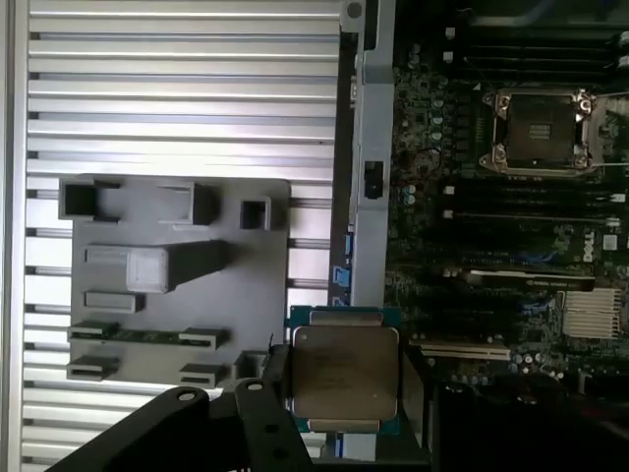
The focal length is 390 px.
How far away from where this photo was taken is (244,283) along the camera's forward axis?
0.379 m

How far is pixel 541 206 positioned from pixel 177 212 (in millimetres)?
340

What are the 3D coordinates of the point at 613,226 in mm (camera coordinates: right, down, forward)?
(268, -13, 345)

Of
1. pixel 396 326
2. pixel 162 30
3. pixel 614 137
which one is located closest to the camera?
pixel 396 326

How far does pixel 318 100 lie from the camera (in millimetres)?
374

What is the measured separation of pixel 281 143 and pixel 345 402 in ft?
0.908

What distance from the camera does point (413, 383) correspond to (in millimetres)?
135

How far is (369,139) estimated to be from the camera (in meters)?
0.203

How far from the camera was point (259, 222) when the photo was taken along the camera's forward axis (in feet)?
1.198

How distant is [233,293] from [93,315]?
0.145 m

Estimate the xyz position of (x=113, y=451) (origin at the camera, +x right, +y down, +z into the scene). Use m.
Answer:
(-0.042, 0.044, 0.079)

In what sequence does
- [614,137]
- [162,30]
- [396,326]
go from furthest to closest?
[162,30] > [614,137] > [396,326]

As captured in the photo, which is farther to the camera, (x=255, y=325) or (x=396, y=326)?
(x=255, y=325)

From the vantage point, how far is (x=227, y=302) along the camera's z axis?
381mm

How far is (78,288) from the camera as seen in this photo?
388 mm

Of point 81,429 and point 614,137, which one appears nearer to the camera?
point 614,137

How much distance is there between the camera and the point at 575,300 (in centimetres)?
34.4

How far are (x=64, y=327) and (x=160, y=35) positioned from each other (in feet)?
1.027

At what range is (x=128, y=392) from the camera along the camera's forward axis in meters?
0.399

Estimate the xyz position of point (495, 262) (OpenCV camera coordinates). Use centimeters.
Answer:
(16.3, 1.9, 35.0)

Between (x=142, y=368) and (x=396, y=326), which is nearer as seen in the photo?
(x=396, y=326)

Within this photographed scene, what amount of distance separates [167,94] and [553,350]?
44.0 centimetres

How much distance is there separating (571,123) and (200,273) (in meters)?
0.348
